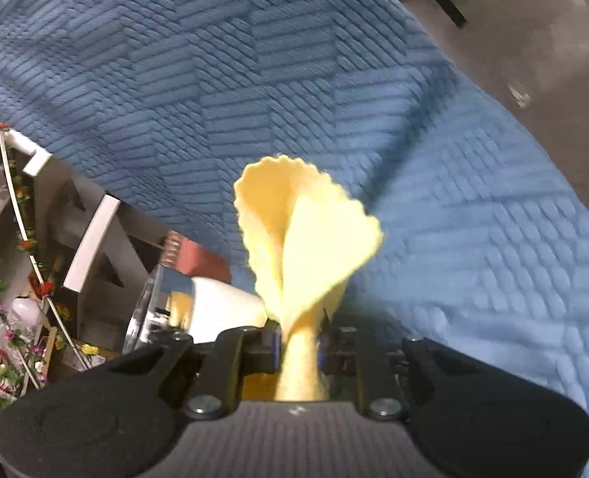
**Question:** Is pixel 468,288 farther from the camera than pixel 179,139, or is it the other way around?
**Answer:** pixel 179,139

**Question:** which one closer to camera, pixel 155,108 or pixel 442,125?
**Answer:** pixel 442,125

**Question:** For this photo, is pixel 318,34 or pixel 269,195 closer to the camera?
**Answer:** pixel 269,195

**Question:** Need depth of pixel 135,101 from the camera.
**Answer:** 9.7 inches

**Question:** Please estimate how far pixel 179,139 lies from pixel 442,125.
**Answer:** 9.2 inches

**Question:** Any idea how far pixel 269,195 is from pixel 318,34?
**Answer:** 5.9 inches

